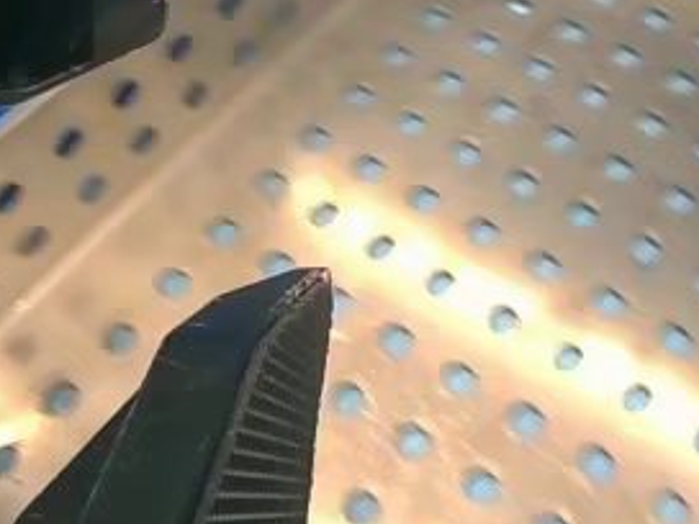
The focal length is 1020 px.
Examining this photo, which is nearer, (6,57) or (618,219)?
(6,57)

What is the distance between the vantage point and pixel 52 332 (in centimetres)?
21.1

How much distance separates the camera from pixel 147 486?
0.069 meters

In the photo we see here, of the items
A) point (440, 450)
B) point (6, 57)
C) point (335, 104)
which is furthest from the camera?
point (335, 104)

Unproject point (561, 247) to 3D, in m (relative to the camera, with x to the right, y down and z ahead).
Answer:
(0.046, -0.003, 0.214)

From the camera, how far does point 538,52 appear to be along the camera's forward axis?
24.3 cm

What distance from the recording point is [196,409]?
74 millimetres

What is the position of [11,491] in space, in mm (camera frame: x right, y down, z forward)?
(-61, 42, 196)

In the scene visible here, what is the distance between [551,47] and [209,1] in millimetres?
85

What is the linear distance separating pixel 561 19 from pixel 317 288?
6.74 inches

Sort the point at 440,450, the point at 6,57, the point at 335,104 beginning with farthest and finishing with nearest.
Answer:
the point at 335,104 > the point at 440,450 > the point at 6,57

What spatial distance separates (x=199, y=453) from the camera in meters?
0.070

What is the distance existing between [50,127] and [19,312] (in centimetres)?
4.1

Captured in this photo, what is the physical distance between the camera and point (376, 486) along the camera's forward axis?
0.191m

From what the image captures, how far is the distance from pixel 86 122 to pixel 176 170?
3.0 centimetres

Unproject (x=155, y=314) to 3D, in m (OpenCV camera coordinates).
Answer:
(-0.038, 0.010, 0.212)

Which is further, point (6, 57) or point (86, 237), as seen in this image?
point (86, 237)

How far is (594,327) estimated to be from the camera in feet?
0.669

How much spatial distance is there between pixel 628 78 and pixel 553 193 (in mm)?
40

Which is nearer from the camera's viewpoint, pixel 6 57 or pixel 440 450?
pixel 6 57

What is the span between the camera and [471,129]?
23.2 centimetres

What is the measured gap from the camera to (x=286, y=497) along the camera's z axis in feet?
0.270
